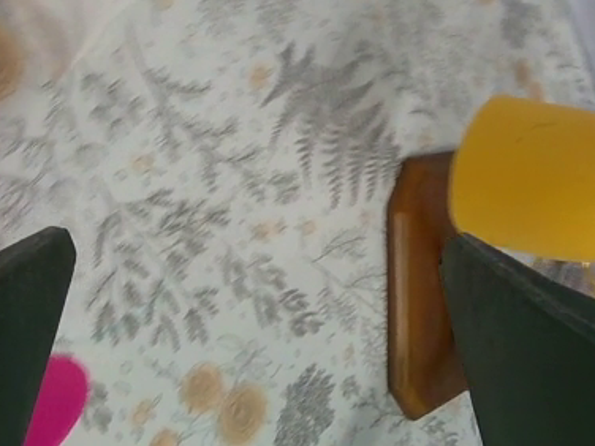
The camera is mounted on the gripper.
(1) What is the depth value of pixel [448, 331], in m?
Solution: Close to 0.527 metres.
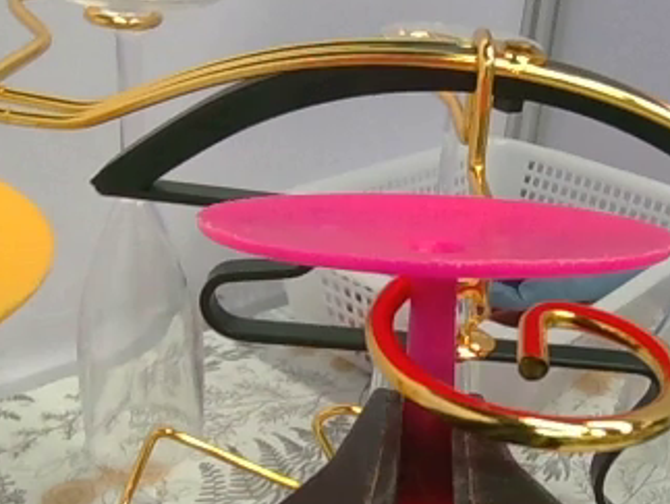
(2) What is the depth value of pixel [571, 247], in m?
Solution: Close to 0.111 metres.
